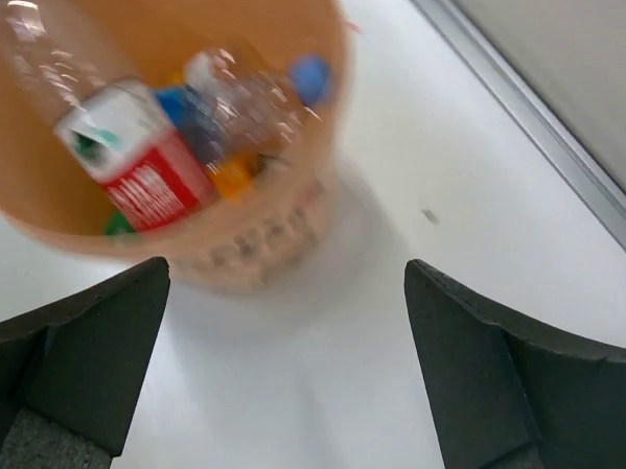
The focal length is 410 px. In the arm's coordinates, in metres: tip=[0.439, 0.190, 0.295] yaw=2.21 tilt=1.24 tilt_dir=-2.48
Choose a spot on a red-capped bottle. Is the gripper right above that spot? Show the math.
Red-capped bottle: pixel (80, 83)
Where the gripper would land: (314, 335)
Error right in the image ≈ -0.135 m
Error up in the image ≈ 0.132 m
Image right, in the arm's axes = (cos(yaw), sin(yaw)) = (cos(2.21), sin(2.21)) = (-0.597, 0.803)
Image up, in the arm's axes = (-sin(yaw), cos(yaw)) = (-0.803, -0.597)
Move = error right × image right + error up × image up = -0.135 × (-0.597, 0.803) + 0.132 × (-0.803, -0.597) = (-0.025, -0.187) m
New position = tip + move = (0.439, 0.190) + (-0.025, -0.187) = (0.414, 0.003) m
Distance to move = √((-0.025)² + (-0.187)²) = 0.189 m
Lined up (within 0.02 m)? 0.189 ≥ 0.02, so no
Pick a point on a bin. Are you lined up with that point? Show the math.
Bin: pixel (162, 14)
Where the gripper would land: (314, 335)
Error right in the image ≈ -0.117 m
Error up in the image ≈ 0.243 m
Image right, in the arm's axes = (cos(yaw), sin(yaw)) = (cos(2.21), sin(2.21)) = (-0.597, 0.803)
Image up, in the arm's axes = (-sin(yaw), cos(yaw)) = (-0.803, -0.597)
Move = error right × image right + error up × image up = -0.117 × (-0.597, 0.803) + 0.243 × (-0.803, -0.597) = (-0.125, -0.239) m
New position = tip + move = (0.439, 0.190) + (-0.125, -0.239) = (0.314, -0.049) m
Distance to move = √((-0.125)² + (-0.239)²) = 0.270 m
Lined up (within 0.02 m)? 0.270 ≥ 0.02, so no
